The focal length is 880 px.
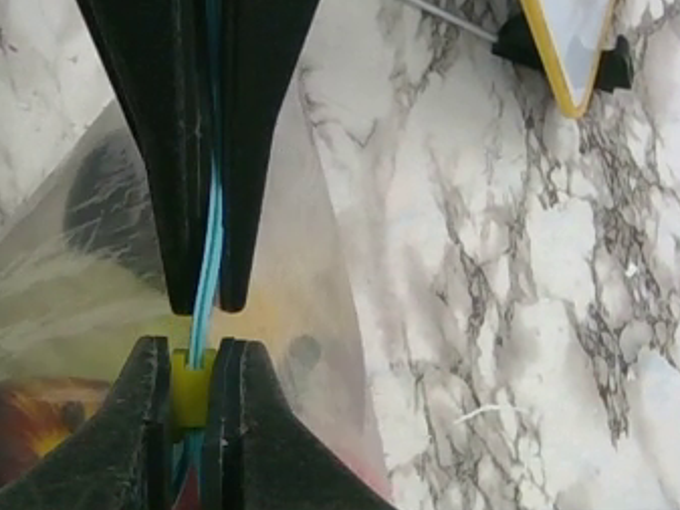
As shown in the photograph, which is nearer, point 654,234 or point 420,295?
point 420,295

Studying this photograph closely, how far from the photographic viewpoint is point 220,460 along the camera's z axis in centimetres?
9.2

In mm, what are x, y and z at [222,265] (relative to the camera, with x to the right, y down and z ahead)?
(-20, 2, 147)

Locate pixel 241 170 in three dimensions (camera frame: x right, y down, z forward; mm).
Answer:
(-16, -13, 136)

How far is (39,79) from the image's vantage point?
0.38 m

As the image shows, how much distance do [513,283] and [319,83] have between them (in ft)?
0.45

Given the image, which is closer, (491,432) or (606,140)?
(491,432)

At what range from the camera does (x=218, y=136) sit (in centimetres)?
13.5

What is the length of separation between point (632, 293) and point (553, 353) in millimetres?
60

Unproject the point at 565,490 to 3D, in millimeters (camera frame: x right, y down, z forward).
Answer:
(106, 112, 431)

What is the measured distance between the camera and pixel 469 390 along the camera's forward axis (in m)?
0.42

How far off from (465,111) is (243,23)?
35.0 centimetres

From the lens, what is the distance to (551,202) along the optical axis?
467 millimetres

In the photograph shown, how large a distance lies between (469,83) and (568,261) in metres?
0.10

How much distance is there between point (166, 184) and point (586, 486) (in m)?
0.35

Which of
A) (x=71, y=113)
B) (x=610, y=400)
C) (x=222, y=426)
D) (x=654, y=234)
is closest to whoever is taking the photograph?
(x=222, y=426)

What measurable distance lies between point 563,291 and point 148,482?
39.5 cm

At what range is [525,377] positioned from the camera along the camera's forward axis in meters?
0.44

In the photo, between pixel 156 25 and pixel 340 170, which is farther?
pixel 340 170

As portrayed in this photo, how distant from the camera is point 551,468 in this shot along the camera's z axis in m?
0.43

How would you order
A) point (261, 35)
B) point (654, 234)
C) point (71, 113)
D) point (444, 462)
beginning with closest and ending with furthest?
point (261, 35) → point (71, 113) → point (444, 462) → point (654, 234)

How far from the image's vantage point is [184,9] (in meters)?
0.12

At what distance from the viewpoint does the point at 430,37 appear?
0.46 m
